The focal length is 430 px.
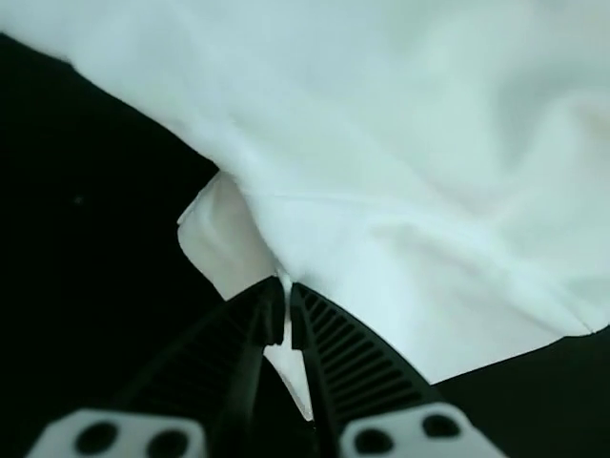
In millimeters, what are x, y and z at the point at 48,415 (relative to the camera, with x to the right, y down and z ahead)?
(-119, 91, 204)

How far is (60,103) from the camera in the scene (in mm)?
147

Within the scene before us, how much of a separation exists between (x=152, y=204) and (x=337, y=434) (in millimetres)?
113

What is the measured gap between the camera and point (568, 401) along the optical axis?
19.6 cm

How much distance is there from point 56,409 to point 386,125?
0.640 ft

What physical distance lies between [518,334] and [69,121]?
0.617 ft

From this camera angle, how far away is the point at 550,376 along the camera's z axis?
0.626 feet

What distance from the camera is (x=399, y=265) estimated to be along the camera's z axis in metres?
0.162

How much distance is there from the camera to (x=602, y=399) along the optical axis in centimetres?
19.6

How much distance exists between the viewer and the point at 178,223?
0.162 metres

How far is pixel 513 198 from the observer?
15.5cm

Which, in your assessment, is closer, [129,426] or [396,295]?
[129,426]

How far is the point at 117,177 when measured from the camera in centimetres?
15.6

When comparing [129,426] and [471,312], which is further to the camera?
[471,312]

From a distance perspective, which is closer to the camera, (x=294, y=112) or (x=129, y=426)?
(x=129, y=426)

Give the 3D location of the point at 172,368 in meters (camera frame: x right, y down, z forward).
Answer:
(-0.027, 0.031, 0.091)

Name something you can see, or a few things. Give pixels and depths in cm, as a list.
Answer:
- white shirt (411, 143): 14.7 cm

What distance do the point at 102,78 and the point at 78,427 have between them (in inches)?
4.19
